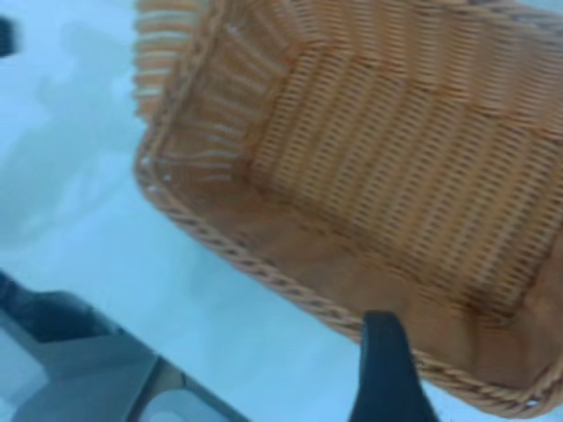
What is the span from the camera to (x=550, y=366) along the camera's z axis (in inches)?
10.27

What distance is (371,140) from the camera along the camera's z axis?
15.34 inches

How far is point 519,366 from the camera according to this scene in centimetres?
28.8

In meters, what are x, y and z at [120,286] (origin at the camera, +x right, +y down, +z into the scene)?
(-0.137, 0.062, 0.469)

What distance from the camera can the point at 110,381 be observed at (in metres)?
1.185

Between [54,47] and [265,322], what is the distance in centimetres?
33.9

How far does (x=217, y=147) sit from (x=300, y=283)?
0.452ft

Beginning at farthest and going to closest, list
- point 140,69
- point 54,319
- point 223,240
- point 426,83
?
1. point 54,319
2. point 140,69
3. point 426,83
4. point 223,240

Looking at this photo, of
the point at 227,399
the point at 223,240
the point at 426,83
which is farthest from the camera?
the point at 227,399

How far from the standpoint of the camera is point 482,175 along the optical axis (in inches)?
14.15

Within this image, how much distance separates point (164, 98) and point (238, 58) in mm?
63

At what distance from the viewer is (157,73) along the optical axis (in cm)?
47.2

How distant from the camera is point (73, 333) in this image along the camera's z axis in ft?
4.241

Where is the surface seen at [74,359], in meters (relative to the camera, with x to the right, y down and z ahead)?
(-0.406, 0.289, 1.081)

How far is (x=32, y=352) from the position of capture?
1.024 m

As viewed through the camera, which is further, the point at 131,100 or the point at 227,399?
the point at 131,100

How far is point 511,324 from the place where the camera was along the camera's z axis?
0.342m

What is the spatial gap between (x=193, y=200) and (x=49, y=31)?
28.8 centimetres

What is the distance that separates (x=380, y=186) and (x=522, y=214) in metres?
0.093

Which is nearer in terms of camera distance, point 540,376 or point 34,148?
point 540,376

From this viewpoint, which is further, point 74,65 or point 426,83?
point 74,65

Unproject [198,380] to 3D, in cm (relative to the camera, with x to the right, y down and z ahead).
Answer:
(-6.3, 13.3, 43.2)

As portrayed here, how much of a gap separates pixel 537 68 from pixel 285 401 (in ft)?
0.923
